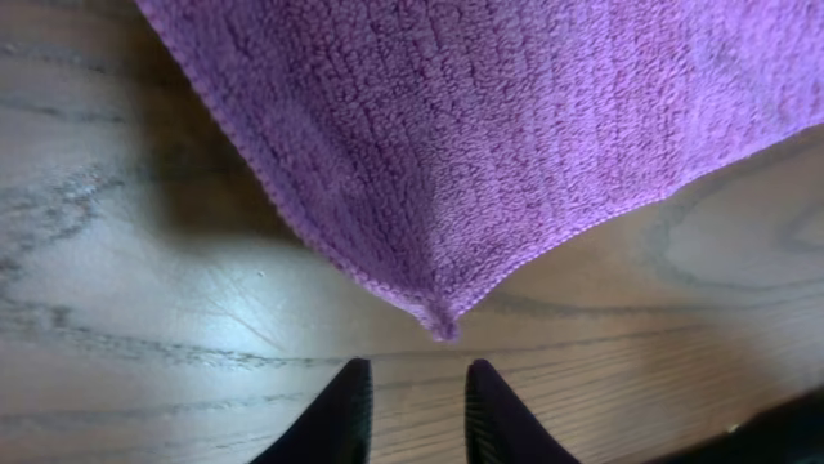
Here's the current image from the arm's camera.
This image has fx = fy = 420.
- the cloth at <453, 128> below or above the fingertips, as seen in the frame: above
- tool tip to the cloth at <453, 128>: 64 mm
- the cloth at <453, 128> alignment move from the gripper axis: right: 11 mm, up: 48 mm
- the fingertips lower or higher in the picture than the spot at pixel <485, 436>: higher
